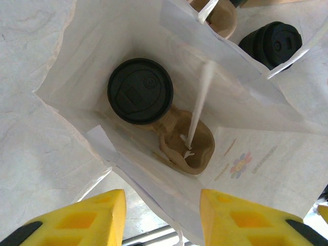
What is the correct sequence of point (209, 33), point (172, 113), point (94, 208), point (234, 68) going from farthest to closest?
point (172, 113), point (234, 68), point (209, 33), point (94, 208)

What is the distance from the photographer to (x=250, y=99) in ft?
0.673

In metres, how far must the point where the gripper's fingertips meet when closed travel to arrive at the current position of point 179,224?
0.069

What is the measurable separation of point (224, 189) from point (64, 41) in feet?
0.788

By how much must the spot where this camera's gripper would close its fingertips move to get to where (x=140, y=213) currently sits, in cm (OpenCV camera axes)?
(-4.2, 14.4, 30.9)

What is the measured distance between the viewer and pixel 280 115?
191 millimetres

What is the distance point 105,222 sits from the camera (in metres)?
0.064

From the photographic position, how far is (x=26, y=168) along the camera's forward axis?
38.1 centimetres

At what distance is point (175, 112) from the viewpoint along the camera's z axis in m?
0.372

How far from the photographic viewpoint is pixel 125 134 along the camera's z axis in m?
0.342

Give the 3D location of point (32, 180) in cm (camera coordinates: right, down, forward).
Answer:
(-24.5, 10.8, 38.2)

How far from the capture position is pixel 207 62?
0.200 meters

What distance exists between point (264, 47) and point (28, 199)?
516 millimetres

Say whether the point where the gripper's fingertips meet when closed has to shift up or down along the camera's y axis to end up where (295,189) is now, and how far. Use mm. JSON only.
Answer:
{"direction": "down", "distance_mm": 19}

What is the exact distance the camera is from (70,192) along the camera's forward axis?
0.389 metres

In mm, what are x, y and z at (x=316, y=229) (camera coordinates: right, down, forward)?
(338, 229, 433)

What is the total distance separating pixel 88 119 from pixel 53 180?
23.5 cm

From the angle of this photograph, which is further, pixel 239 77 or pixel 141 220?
pixel 141 220

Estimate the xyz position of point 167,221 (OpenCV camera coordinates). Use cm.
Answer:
(0.5, 7.1, 14.5)

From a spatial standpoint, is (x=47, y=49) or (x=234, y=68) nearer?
(x=234, y=68)

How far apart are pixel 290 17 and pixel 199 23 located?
40.9cm

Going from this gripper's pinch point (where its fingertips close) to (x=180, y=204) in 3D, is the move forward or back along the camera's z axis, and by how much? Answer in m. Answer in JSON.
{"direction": "forward", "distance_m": 0.092}

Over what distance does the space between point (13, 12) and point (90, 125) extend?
343 millimetres

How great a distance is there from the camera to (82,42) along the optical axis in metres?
0.166

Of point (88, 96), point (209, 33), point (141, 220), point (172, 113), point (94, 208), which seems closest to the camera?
point (94, 208)

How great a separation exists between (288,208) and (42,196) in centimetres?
40.6

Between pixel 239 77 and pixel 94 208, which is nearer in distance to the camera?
pixel 94 208
